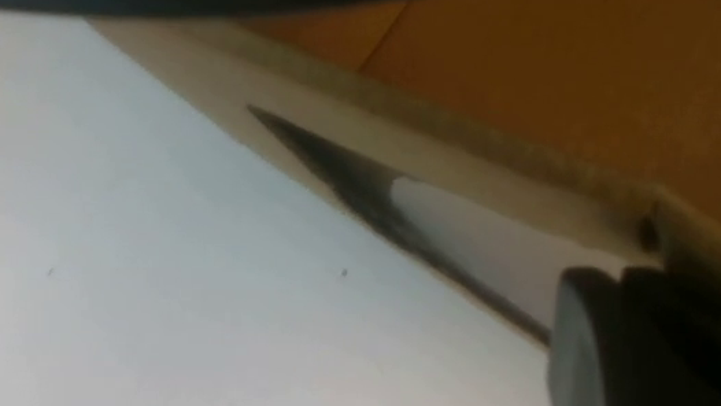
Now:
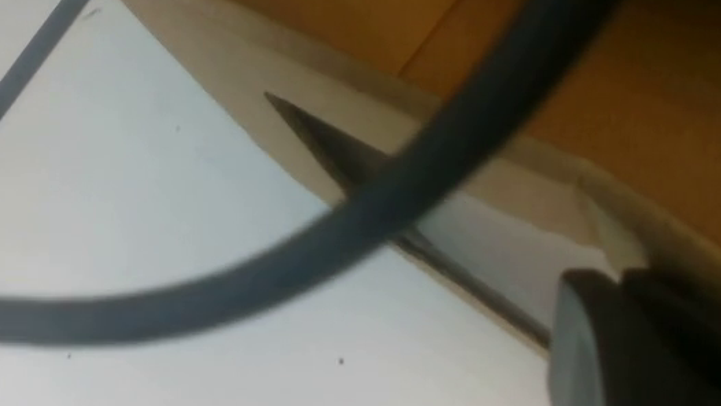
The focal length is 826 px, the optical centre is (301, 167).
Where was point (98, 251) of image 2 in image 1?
[71, 169]
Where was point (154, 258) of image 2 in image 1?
[132, 176]
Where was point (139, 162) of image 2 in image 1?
[113, 77]
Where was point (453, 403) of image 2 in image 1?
[454, 318]
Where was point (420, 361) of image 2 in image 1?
[419, 276]
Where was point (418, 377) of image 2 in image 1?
[418, 293]
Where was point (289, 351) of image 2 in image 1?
[281, 269]
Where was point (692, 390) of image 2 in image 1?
on the gripper
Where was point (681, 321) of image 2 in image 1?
on the gripper
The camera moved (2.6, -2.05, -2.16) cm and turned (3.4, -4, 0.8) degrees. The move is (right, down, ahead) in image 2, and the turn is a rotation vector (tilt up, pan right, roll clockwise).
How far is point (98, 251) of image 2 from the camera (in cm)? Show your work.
Match in image 1: (71, 169)
Lens distortion: small
Corrected for the turn = (71, 169) rotated by (-3.4, 4, -0.8) degrees = (132, 220)
Disparity in x = 132 - 98 = 34 px
Pixels from centre = 132 - 301 = -169 px
Depth = (focal length · move right - pixels from centre · move ahead) / disparity = (826 · 2.6 - (-169) · (-2.16)) / 34 = (2147.6 - 365.04) / 34 = 1782.56 / 34 = 52.4 cm
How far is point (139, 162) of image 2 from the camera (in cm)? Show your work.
Match in image 1: (113, 77)
Lens distortion: small
Corrected for the turn = (113, 77) rotated by (-3.4, 4, -0.8) degrees = (173, 129)
Disparity in x = 173 - 139 = 34 px
Pixels from centre = 173 - 301 = -128 px
Depth = (focal length · move right - pixels from centre · move ahead) / disparity = (826 · 2.6 - (-128) · (-2.16)) / 34 = (2147.6 - 276.48) / 34 = 1871.12 / 34 = 55.0 cm
